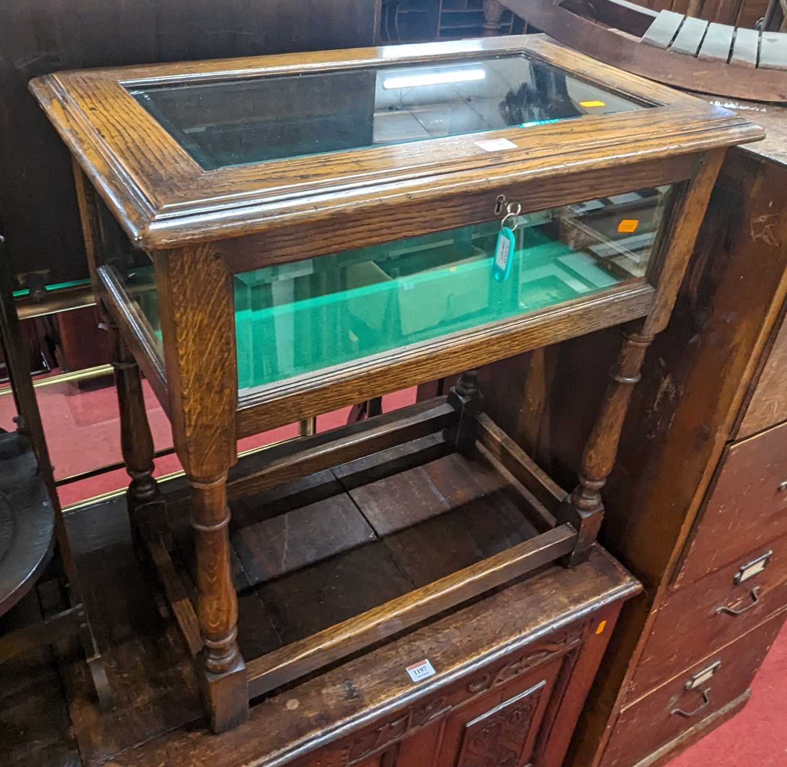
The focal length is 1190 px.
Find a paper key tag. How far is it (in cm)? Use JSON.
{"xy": [503, 255], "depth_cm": 132.3}
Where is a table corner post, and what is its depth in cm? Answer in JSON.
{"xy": [207, 455], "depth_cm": 121.1}
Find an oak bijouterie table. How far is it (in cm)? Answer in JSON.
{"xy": [367, 305], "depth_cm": 134.8}
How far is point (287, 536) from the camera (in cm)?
180.2
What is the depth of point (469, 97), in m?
1.41
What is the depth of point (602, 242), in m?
1.44
